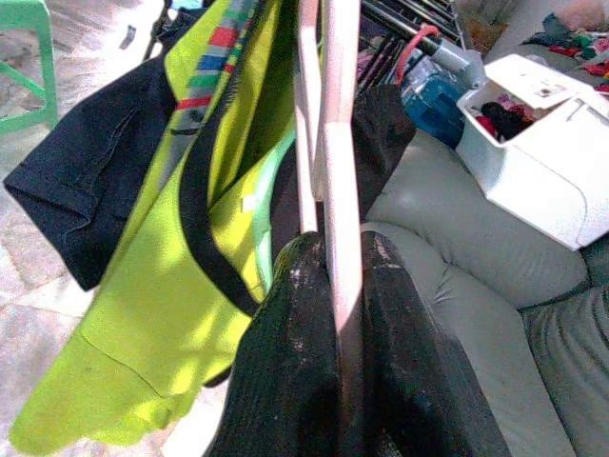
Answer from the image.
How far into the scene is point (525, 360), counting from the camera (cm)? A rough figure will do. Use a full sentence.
The range from the camera to point (525, 360) is 75 cm.
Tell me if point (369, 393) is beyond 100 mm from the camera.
no
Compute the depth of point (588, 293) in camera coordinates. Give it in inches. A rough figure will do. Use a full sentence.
In this image, the depth of point (588, 293) is roughly 32 in.
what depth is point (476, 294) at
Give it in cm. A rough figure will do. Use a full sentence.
The range from the camera to point (476, 294) is 82 cm.
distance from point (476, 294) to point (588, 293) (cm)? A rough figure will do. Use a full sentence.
distance from point (476, 294) to point (588, 293) is roughly 24 cm
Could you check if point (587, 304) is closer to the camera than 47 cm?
no
